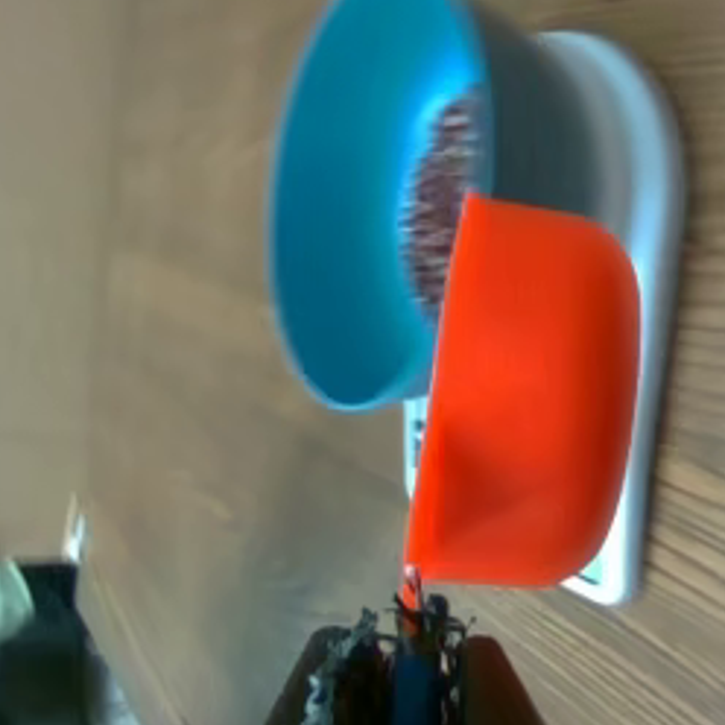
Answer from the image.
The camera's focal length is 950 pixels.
Question: The blue bowl vs the white scale, which is nearer the lens?
Answer: The white scale is the nearer one.

Question: Please estimate the real-world length of the orange scoop, taking its longest visible dimension.
Answer: About 5.5 centimetres, I think.

Question: How much distance separates the camera from the orange scoop?
Answer: 13.4 centimetres from the camera.

